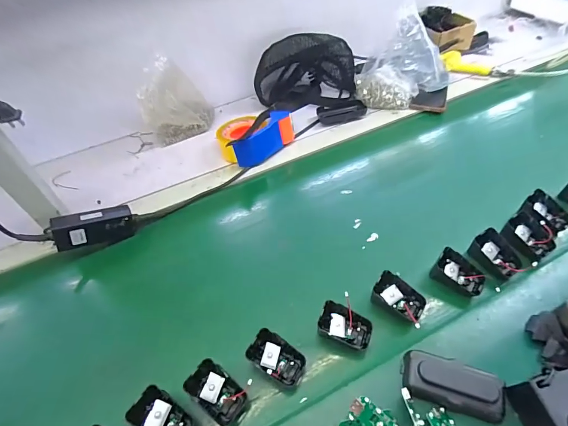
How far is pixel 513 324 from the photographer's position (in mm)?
434

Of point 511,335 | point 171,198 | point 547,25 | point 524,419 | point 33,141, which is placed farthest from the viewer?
point 547,25

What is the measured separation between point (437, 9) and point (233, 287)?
3.086ft

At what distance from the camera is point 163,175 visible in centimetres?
72.5

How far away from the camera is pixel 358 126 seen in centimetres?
74.3

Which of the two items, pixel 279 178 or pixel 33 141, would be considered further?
pixel 279 178

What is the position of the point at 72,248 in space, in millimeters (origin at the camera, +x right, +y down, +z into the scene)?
(-344, 58, 539)

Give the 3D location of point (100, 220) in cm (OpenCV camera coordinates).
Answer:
(-29.4, 1.3, 53.1)

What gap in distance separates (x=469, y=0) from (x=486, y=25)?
39.5cm

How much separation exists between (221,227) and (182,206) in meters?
0.122

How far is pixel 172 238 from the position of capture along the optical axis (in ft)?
2.248

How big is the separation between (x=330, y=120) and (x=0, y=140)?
1.905 ft

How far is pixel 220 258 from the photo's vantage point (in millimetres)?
766

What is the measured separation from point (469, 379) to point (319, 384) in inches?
6.69

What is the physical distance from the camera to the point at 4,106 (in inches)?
17.06

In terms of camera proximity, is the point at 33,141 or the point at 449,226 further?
the point at 449,226

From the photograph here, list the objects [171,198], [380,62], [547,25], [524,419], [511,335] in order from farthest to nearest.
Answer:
1. [547,25]
2. [380,62]
3. [171,198]
4. [511,335]
5. [524,419]

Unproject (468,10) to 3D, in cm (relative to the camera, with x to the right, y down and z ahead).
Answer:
(77.0, -84.5, 138.8)

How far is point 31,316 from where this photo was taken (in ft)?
1.965

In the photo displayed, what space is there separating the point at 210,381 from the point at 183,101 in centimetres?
56.1

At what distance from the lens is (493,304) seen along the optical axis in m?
0.456

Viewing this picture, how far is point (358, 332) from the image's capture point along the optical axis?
1.427 feet

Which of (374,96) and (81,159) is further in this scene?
(374,96)
